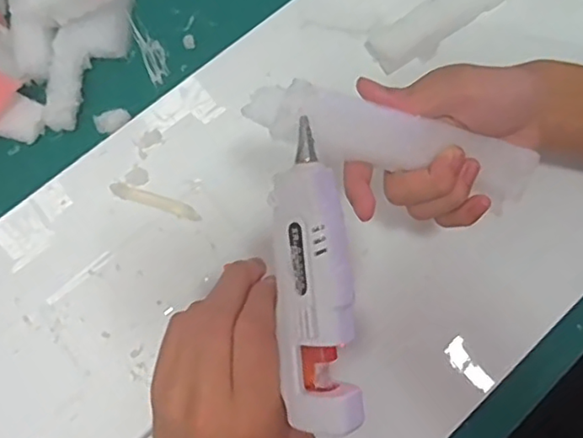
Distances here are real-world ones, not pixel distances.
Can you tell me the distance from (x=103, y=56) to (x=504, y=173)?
305 millimetres

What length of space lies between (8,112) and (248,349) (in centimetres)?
27.8

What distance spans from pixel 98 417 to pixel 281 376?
0.167m

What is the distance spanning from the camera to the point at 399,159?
0.308 metres

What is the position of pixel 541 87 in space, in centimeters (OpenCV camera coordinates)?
(14.8, -7.8, 32.8)

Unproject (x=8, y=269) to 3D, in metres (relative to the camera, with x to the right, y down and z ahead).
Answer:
(-0.184, 0.030, 0.417)

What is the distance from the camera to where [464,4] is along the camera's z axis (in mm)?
419

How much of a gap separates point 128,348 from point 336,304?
0.187 m

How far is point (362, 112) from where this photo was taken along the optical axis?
0.285 meters

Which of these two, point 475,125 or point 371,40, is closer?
point 475,125

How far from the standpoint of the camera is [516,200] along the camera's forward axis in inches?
13.64

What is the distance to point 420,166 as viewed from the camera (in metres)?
0.316

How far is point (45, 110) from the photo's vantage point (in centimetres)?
43.4

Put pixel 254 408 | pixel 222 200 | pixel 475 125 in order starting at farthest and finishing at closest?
pixel 222 200
pixel 475 125
pixel 254 408

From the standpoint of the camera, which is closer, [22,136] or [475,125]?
[475,125]

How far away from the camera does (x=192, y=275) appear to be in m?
0.406

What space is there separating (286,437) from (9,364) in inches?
8.33

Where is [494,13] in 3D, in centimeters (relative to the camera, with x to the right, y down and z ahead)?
(15.7, -15.8, 42.5)

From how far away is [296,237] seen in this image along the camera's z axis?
0.269 metres

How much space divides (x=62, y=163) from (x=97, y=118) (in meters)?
0.041

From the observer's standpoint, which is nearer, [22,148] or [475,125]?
[475,125]

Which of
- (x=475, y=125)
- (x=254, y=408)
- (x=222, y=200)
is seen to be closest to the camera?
(x=254, y=408)

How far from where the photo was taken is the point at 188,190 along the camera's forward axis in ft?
1.378
